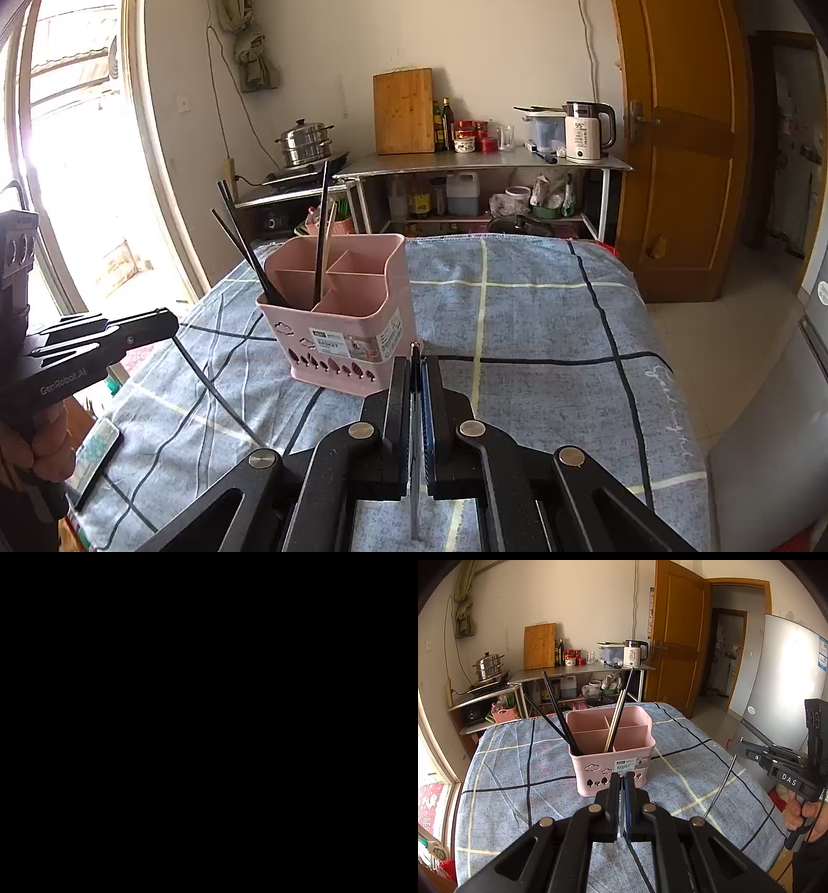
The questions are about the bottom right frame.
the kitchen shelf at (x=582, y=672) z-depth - 108.7 centimetres
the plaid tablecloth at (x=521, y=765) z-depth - 33.7 centimetres
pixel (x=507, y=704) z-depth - 98.4 centimetres
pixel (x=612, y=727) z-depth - 26.9 centimetres
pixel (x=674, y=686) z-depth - 163.1 centimetres
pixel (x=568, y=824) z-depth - 6.9 centimetres
